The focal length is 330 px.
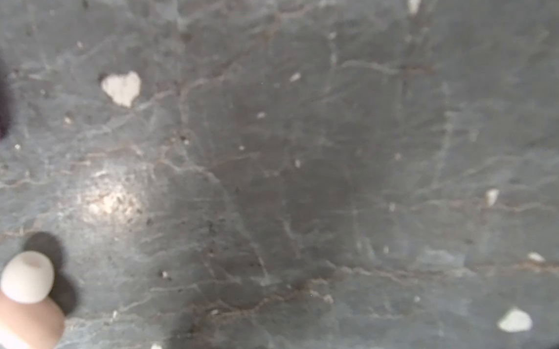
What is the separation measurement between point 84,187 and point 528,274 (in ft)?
0.361

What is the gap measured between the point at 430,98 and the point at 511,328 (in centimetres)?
6.5

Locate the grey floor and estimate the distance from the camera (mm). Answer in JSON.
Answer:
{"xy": [358, 112], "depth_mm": 76}

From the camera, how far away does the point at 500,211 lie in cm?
8.8

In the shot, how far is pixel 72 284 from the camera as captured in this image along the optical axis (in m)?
0.079

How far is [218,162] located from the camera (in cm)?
7.4

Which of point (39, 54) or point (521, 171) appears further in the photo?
point (521, 171)

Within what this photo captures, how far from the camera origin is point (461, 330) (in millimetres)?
99

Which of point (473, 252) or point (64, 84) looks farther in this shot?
point (473, 252)

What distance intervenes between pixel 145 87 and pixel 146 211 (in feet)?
0.091

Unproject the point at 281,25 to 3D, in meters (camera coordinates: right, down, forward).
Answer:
(-0.001, -0.027, 0.068)

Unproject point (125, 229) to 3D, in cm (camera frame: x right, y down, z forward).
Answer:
(-3.9, 1.3, 7.6)

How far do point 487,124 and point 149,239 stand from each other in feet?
0.256

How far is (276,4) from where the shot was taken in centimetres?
6.6

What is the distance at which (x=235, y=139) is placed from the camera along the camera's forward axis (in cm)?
7.3

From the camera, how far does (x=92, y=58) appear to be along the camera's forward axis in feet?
0.207

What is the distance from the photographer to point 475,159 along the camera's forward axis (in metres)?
0.083
